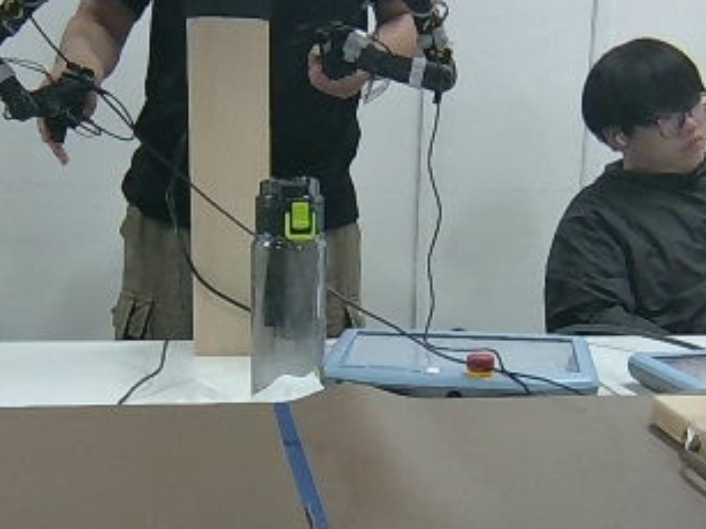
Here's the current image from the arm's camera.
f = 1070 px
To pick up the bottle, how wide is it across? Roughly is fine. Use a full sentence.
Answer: From the image, the width of the bottle is estimated at 65 mm.
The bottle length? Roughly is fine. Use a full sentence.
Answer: Based on the photo, the length of the bottle is estimated at 173 mm.
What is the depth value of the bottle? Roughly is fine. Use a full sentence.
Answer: From where the picture was taken, the bottle is about 938 mm away.
